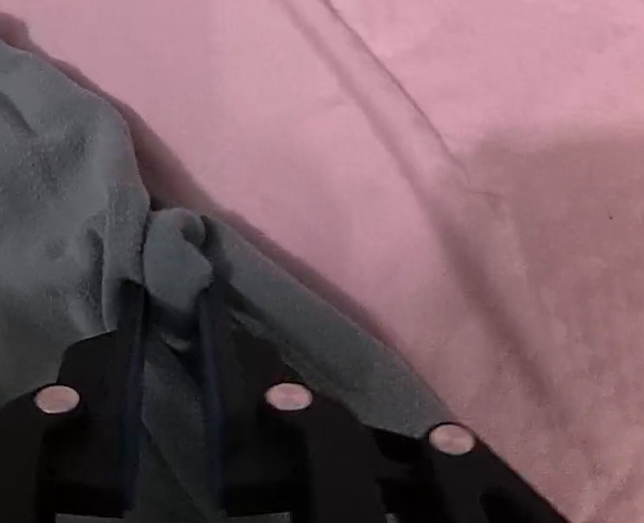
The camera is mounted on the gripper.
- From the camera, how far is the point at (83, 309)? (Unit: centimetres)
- I'd say 12 cm.
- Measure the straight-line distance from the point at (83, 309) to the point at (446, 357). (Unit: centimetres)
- Close to 9 cm.
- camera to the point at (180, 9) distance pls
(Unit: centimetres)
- The point at (180, 9) sits about 15 cm away.
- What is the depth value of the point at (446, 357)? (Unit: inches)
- That's 5 in.
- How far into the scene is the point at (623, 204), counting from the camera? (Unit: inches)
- The depth is 5 in.
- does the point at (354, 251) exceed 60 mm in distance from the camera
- yep
